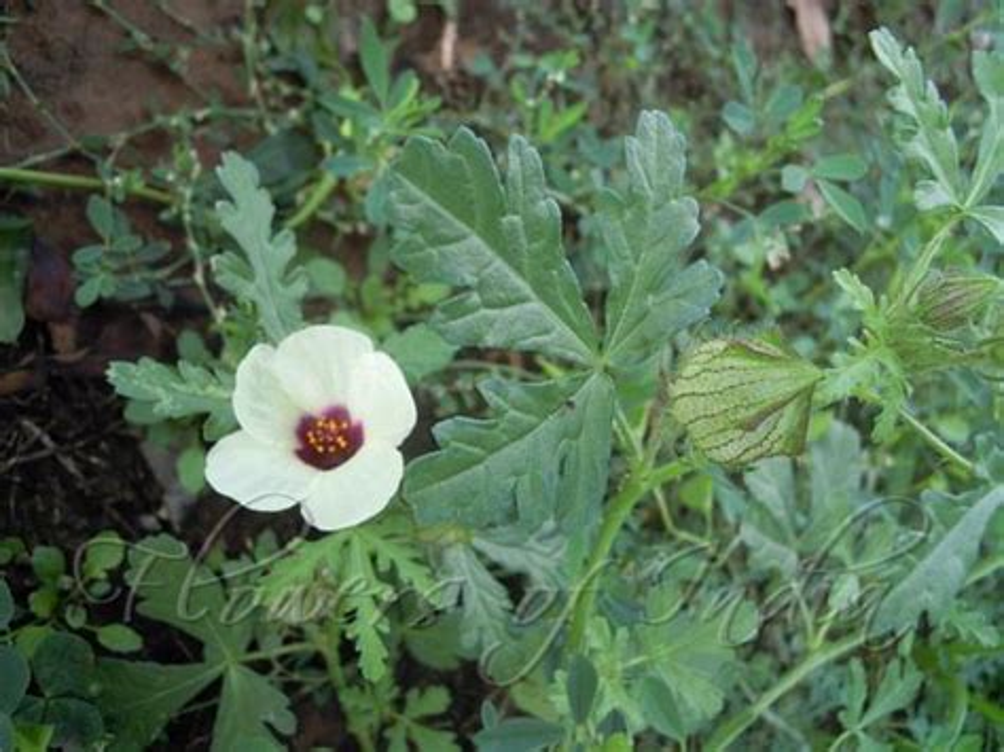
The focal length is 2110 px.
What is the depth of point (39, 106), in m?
0.47
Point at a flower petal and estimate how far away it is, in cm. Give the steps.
Location: (259, 473)
Endpoints: (206, 458), (310, 490)
Apparent span = √((310 − 206)² + (490 − 458)²) = 109 px
Physical span ≈ 2.0 cm
Depth = focal length × physical span / apparent span = 2110 × 2.0 / 109 = 38.7 cm
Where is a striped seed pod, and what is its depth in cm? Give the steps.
Location: (744, 399)
Endpoints: (670, 395), (810, 405)
Apparent span = √((810 − 670)² + (405 − 395)²) = 140 px
Physical span ≈ 2.5 cm
Depth = focal length × physical span / apparent span = 2110 × 2.5 / 140 = 37.7 cm
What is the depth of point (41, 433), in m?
0.46
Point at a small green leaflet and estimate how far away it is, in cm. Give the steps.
Location: (653, 248)
Endpoints: (647, 359), (657, 113)
Apparent span = √((657 − 647)² + (359 − 113)²) = 246 px
Physical span ≈ 4.5 cm
Depth = focal length × physical span / apparent span = 2110 × 4.5 / 246 = 38.6 cm
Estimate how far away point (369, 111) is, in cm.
48.5
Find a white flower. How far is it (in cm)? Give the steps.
Location: (316, 428)
Endpoints: (248, 507), (380, 352)
Apparent span = √((380 − 248)² + (507 − 352)²) = 204 px
Physical span ≈ 3.9 cm
Depth = focal length × physical span / apparent span = 2110 × 3.9 / 204 = 40.3 cm
